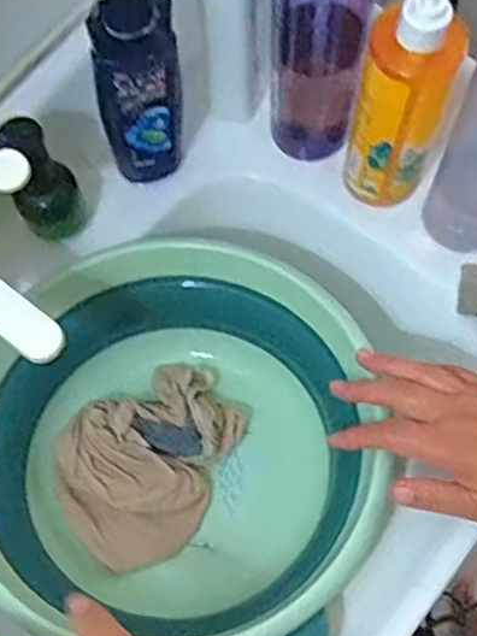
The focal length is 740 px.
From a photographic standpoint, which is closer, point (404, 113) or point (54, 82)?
point (404, 113)

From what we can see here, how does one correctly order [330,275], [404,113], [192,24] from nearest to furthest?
[404,113], [192,24], [330,275]

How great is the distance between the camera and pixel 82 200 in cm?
61.6

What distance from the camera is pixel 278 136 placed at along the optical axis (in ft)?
2.13

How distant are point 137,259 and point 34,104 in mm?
145

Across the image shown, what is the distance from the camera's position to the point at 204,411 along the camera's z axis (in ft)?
1.92

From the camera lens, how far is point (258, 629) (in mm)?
444

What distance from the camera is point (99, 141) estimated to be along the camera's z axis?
63.0 centimetres

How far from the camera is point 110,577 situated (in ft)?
1.79

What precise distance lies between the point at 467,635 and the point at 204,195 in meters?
0.90

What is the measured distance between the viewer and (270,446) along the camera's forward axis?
0.60m

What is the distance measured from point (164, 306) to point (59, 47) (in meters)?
0.21

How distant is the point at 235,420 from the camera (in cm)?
60.1

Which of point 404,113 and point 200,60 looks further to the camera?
point 200,60

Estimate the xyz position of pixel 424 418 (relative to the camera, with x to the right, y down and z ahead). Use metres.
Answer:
(0.122, 0.067, 0.483)

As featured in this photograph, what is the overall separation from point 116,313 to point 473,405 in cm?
28.8

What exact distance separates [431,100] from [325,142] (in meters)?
0.13

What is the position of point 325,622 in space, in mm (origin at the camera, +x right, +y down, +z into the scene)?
(56, 193, 447)

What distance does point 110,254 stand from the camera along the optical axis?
0.58 m

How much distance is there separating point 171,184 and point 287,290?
148 mm

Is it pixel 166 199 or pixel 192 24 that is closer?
pixel 192 24

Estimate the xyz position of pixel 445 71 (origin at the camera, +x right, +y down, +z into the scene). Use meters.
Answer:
(0.132, -0.154, 0.506)

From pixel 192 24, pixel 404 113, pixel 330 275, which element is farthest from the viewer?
pixel 330 275
